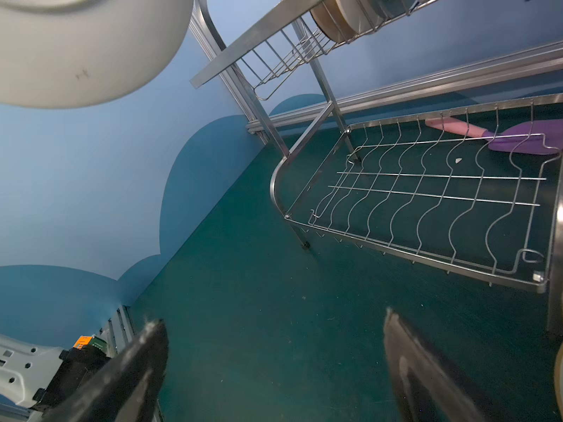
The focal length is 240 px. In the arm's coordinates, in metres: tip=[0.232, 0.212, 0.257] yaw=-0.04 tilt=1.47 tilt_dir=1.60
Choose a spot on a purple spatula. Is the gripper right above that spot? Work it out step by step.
Purple spatula: at (529, 141)
Going straight down, the gripper lands: below the image
Gap right in the image ~ 0.297 m
Gap up in the image ~ 0.259 m
Image right, in the arm's axes = (cos(yaw), sin(yaw)) = (cos(-0.04), sin(-0.04)) = (0.999, -0.040)
Image up, in the arm's axes = (-sin(yaw), cos(yaw)) = (0.040, 0.999)
Move = gap right * image right + gap up * image up = 0.297 * (0.999, -0.040) + 0.259 * (0.040, 0.999) = (0.307, 0.247) m
New position = tip + move = (0.232, 0.212) + (0.307, 0.247) = (0.539, 0.459) m
Distance to move = sqrt(0.307**2 + 0.247**2) = 0.394 m
Lined up (within 0.02 m)? 0.394 >= 0.02, so no
